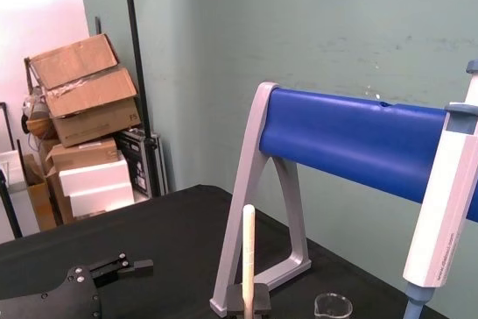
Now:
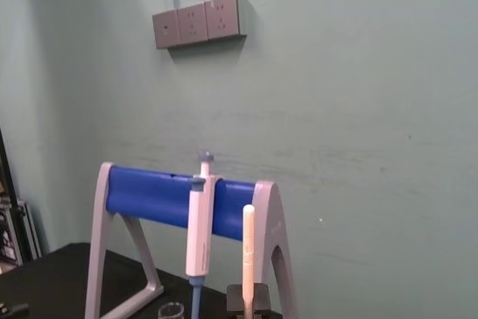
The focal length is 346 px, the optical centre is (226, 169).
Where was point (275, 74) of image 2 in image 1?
out of view
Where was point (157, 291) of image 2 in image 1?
[302, 265]
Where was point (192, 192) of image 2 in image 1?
[447, 133]
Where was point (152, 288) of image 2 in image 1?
[298, 261]
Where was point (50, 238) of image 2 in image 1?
[177, 175]
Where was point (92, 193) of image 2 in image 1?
[223, 133]
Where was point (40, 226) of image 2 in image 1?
[169, 161]
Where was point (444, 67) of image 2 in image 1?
out of view
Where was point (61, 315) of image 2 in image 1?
[187, 270]
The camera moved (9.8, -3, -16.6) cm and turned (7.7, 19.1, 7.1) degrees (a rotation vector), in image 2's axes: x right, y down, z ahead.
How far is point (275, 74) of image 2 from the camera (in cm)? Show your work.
Match in image 1: out of view, so can't triangulate
Depth by eye ~ 77.9 cm
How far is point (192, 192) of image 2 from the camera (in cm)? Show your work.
Match in image 1: (447, 133)
Lens distortion: small
Without the rotation = (447, 133) rotated by (-7.7, -19.1, -7.1) degrees = (306, 165)
Shift in x = 306 - 192 = 114 px
Pixels from centre = 306 - 226 = 80 px
Depth = (focal length * move right - pixels from centre * move ahead) / shift = (346 * 9.8 - 80 * (-16.6)) / 114 = (3390.8 - (-1328)) / 114 = 4718.8 / 114 = 41.4 cm
